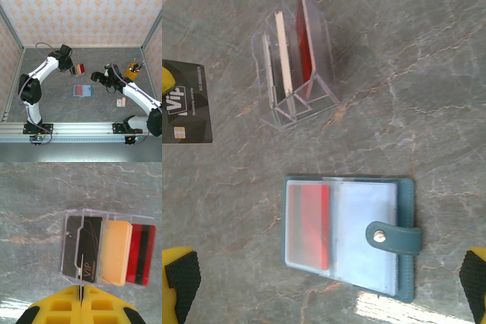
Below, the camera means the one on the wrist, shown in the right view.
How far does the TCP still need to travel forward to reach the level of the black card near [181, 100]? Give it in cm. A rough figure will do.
17 cm
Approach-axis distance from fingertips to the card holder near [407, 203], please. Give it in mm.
116 mm
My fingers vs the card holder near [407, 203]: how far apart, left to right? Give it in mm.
67 mm to the right
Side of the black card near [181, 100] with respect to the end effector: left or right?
left
